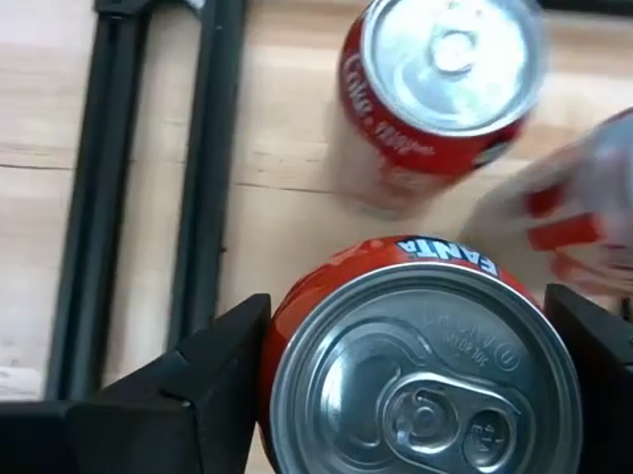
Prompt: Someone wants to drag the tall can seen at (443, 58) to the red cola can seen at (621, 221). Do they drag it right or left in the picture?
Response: right

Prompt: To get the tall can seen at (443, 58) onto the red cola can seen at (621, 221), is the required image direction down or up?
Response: down

